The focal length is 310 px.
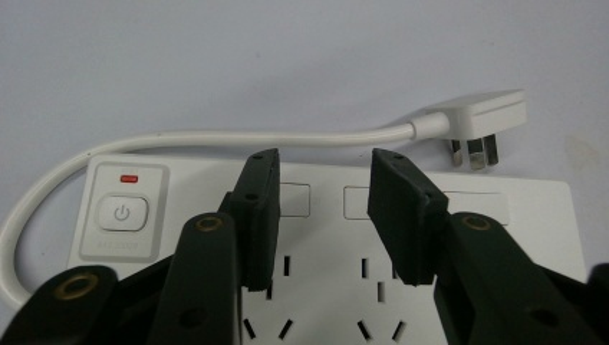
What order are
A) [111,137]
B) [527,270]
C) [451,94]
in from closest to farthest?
1. [527,270]
2. [111,137]
3. [451,94]

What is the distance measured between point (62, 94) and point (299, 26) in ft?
0.44

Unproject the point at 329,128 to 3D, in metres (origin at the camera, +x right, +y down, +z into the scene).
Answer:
(0.014, -0.024, 0.171)

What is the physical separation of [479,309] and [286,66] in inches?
6.04

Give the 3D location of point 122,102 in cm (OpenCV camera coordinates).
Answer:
(-9.5, -3.7, 16.3)

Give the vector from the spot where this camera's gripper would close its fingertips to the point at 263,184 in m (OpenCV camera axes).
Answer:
(-0.021, 0.001, -0.027)

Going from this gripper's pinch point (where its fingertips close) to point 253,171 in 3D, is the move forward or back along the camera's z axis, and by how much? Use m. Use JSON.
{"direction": "back", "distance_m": 0.021}

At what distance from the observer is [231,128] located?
0.17 metres

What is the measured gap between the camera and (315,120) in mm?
171

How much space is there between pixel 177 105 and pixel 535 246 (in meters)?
0.19

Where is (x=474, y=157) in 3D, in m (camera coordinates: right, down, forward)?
(0.085, -0.008, 0.156)

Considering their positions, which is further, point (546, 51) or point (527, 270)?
point (546, 51)

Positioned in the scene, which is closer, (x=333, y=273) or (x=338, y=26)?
(x=333, y=273)

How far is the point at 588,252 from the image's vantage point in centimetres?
16.9

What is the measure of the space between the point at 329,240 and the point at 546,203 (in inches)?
4.09

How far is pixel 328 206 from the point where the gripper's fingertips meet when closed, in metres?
0.03

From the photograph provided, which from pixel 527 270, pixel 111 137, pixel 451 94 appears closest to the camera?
pixel 527 270

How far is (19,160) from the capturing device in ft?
0.49

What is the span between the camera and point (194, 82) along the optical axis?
0.555 ft

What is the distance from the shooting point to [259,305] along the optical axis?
0.12m

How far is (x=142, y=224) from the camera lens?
122mm

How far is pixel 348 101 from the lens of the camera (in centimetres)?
17.6

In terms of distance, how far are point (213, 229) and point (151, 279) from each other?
0.02 metres

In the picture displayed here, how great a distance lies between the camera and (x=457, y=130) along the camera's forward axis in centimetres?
14.8

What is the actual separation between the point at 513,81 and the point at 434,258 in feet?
0.55

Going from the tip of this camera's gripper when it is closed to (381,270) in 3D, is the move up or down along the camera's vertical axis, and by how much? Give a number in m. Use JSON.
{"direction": "down", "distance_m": 0.039}

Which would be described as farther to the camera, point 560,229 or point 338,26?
point 338,26
